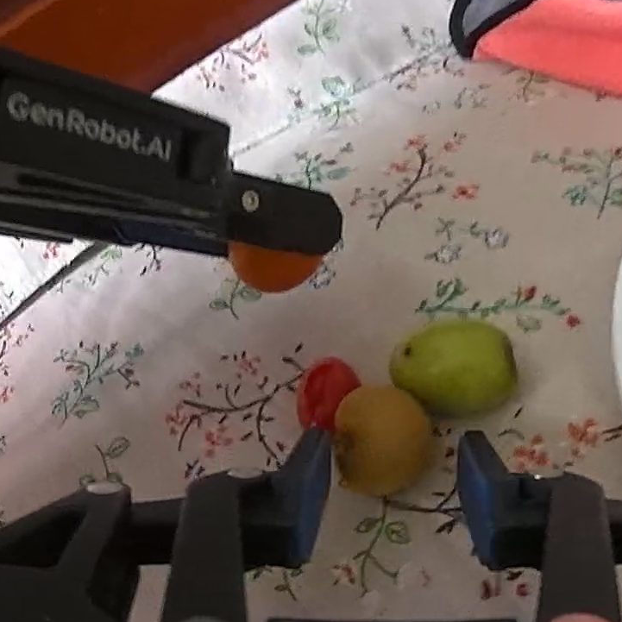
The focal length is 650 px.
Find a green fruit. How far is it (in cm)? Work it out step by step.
Position in the image: (458, 369)
Edges: (390, 367), (517, 367)
Size in pixels = 517 - 390 = 127 px
True size ≈ 3.6 cm
Distance = focal length * true size / size in pixels = 650 * 3.6 / 127 = 18.4 cm
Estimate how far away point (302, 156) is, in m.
0.299
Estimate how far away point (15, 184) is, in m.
0.103
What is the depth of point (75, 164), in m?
0.097
